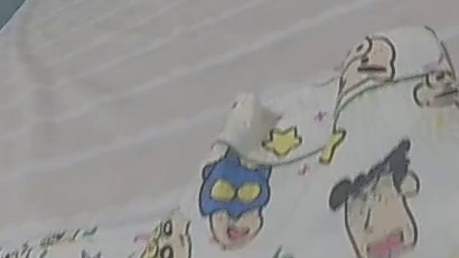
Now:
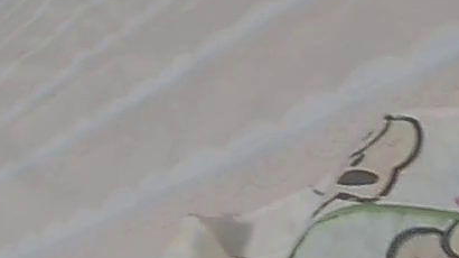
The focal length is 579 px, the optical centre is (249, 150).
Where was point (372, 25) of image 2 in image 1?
[410, 20]
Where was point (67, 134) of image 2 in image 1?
[165, 76]
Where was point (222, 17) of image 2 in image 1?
[305, 11]
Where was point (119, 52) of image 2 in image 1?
[216, 28]
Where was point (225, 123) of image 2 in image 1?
[302, 68]
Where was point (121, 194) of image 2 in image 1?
[213, 108]
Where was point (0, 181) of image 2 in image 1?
[95, 106]
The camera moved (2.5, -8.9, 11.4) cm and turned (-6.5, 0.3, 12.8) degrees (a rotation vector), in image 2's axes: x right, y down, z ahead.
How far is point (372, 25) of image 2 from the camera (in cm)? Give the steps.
Match in image 1: (410, 20)
Lens distortion: too large to triangulate
Depth ≈ 21.8 cm
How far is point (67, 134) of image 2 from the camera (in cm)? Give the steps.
Match in image 1: (165, 76)
Lens distortion: small
Without the rotation = (165, 76) rotated by (6.5, -0.3, -12.8) degrees = (138, 30)
Parallax in y = 30 - 134 = -104 px
Pixels from centre = 30 - 150 = -120 px
Depth = (focal length * move down - pixels from centre * move ahead) / parallax = (579 * (-8.9) - (-120) * 11.4) / (-104) = (-5153.1 - (-1368)) / (-104) = -3785.1 / (-104) = 36.4 cm
